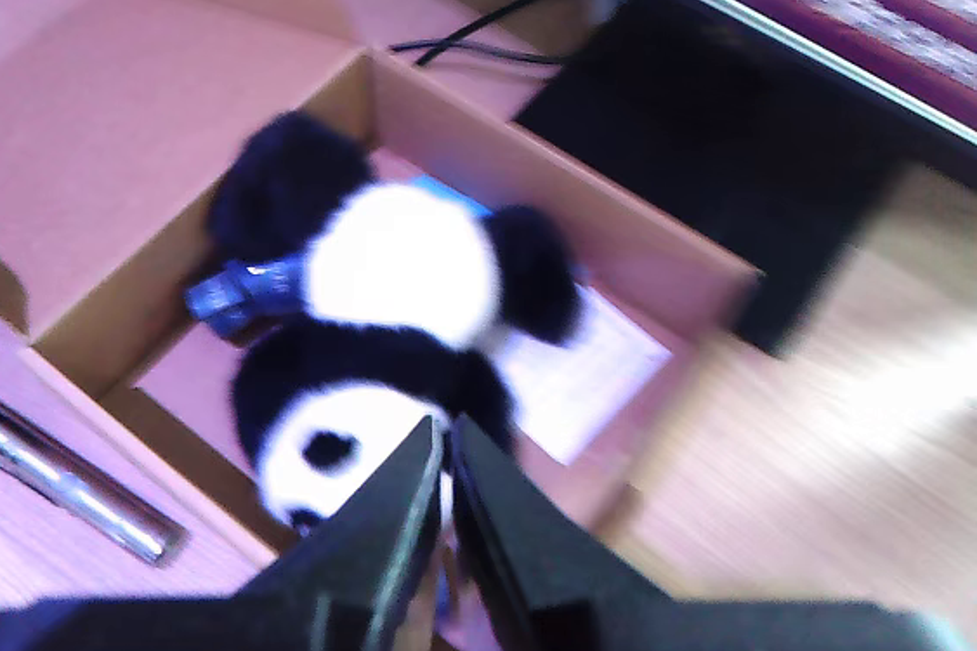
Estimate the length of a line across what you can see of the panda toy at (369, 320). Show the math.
Actual size: about 13.9 cm
Opposite edges: (286, 522), (423, 189)
Size in the image = sqrt((423 - 286)^2 + (522 - 189)^2) = 360 px
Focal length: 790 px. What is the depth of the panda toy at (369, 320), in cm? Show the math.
Distance from the camera = focal length * actual size / size in the image = 790 * 13.9 / 360 = 30.5 cm
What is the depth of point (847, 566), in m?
0.34
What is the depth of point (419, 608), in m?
0.10
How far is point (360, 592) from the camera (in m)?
0.08
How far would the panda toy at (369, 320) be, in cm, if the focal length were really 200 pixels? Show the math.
Distance from the camera = focal length * actual size / size in the image = 200 * 13.9 / 360 = 7.7 cm
